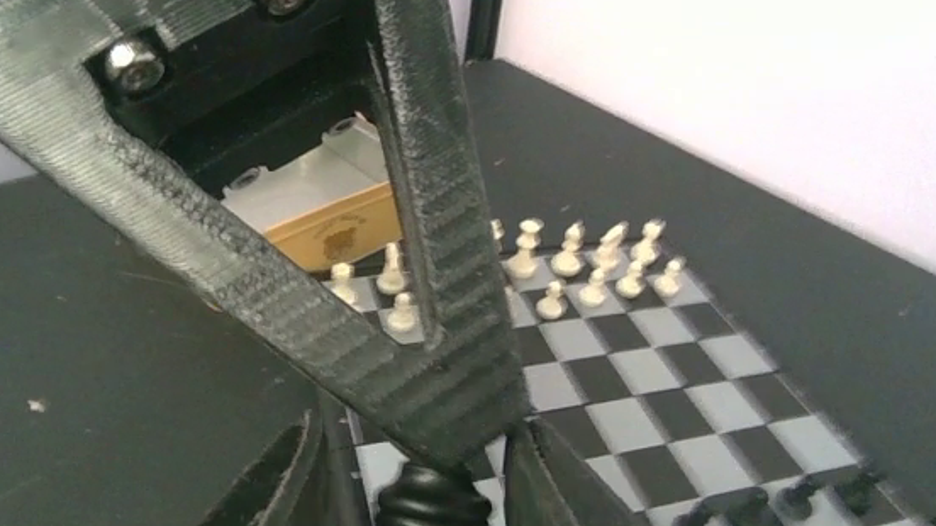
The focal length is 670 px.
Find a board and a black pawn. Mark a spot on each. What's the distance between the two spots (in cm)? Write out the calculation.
Board: pixel (677, 408), depth ≈ 36.4 cm
Black pawn: pixel (797, 504), depth ≈ 31.1 cm
Offset across the image ≈ 4.7 cm
Depth offset = 36.4 - 31.1 = 5.3 cm
Total distance = √(offset across the image² + depth offset²) = √(4.7² + 5.3²) = 7.1 cm
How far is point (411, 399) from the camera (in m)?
0.081
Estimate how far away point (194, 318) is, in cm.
42.5
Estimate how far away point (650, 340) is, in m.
0.407
